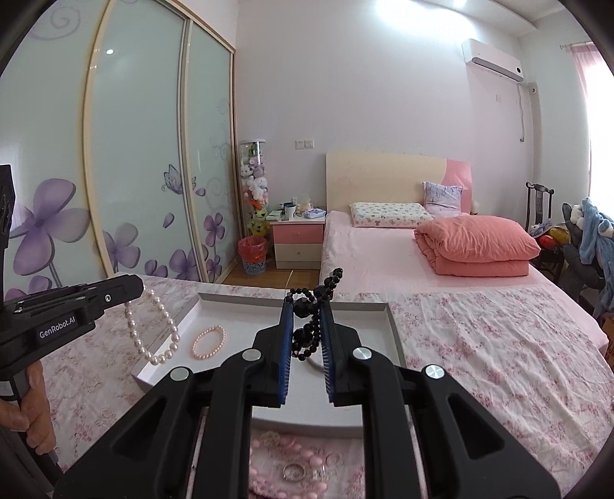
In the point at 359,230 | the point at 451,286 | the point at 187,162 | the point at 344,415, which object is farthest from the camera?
the point at 359,230

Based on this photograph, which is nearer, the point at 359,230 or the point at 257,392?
the point at 257,392

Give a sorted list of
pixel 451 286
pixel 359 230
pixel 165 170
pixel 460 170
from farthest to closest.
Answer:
pixel 460 170, pixel 359 230, pixel 165 170, pixel 451 286

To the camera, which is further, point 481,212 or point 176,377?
point 481,212

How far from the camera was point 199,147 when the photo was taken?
1.513m

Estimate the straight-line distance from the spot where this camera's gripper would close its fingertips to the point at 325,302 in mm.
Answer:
16

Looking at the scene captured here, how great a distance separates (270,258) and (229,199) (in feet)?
2.225

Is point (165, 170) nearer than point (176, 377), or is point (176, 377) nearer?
point (176, 377)

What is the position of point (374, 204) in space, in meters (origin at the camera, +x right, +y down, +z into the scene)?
(0.597, -0.399, 2.007)

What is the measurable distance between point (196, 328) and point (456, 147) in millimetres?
2529

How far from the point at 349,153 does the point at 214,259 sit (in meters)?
1.495

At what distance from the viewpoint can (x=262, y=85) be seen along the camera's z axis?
6.154 ft

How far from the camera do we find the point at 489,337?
0.904 feet

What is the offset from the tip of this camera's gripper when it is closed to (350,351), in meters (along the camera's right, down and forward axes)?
(0.014, -0.001, -0.054)

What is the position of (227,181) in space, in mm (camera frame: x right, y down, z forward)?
(-724, -621, 2037)

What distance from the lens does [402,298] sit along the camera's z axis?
41.1cm

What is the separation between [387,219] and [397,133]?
0.914 m

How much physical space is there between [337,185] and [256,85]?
1.296 m

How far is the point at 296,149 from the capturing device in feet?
6.851

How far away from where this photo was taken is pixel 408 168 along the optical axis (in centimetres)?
196.0

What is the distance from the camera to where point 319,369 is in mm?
270

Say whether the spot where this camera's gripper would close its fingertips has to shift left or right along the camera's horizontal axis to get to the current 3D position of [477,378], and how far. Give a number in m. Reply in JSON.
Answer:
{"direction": "right", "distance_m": 0.221}

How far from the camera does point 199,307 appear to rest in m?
0.381

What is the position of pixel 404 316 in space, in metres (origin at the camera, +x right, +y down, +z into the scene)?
(0.164, 0.112, 0.363)

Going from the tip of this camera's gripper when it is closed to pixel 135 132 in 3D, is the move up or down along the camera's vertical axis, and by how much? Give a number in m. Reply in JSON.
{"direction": "up", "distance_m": 0.650}

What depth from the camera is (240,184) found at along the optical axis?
2.206 metres

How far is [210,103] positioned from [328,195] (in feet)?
4.406
